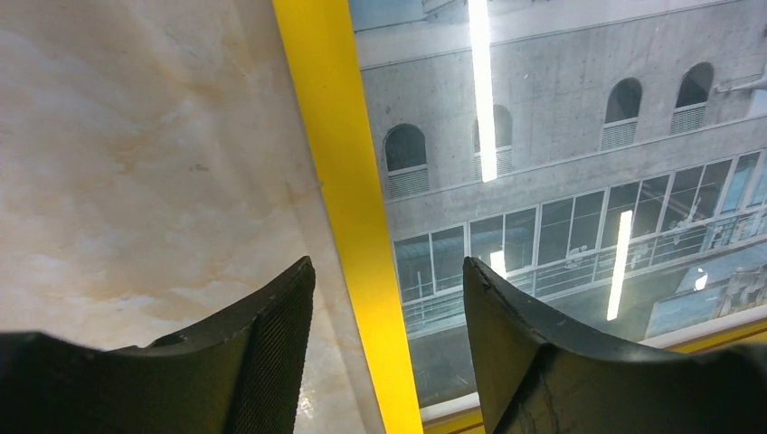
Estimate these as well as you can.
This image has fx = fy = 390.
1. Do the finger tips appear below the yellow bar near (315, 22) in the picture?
yes
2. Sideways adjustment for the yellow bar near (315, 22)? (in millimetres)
25 millimetres to the left
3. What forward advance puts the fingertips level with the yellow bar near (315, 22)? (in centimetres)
4.9 centimetres
